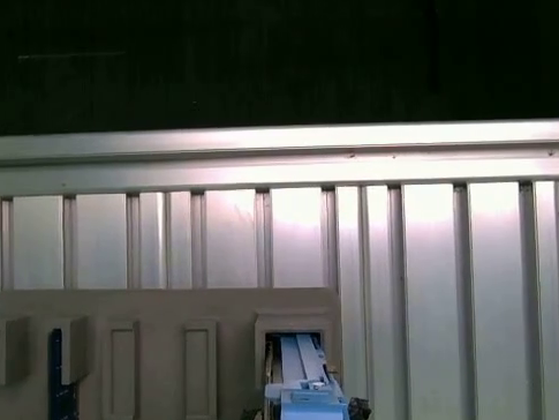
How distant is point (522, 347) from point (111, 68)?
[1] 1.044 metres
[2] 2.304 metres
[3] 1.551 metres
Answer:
[1]
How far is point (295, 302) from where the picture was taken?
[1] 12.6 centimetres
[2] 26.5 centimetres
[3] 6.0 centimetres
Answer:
[2]
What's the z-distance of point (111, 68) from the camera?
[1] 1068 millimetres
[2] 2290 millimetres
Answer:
[1]
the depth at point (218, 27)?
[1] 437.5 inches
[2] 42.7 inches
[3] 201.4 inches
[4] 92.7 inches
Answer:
[2]
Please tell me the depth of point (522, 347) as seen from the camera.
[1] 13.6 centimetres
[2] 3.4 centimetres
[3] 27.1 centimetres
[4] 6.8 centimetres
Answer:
[3]
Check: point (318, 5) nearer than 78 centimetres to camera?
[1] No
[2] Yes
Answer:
[1]
